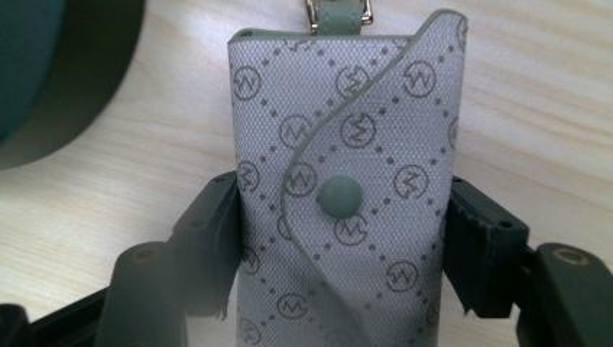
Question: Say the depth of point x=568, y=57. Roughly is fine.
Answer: Roughly 10 cm from the viewpoint.

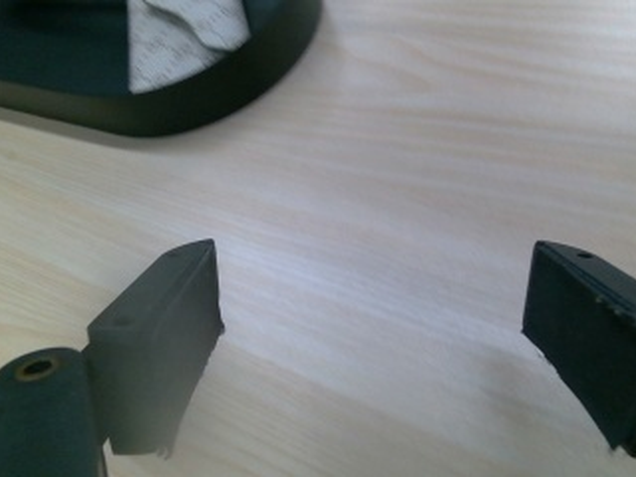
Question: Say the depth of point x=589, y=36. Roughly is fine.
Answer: Roughly 18 cm from the viewpoint.

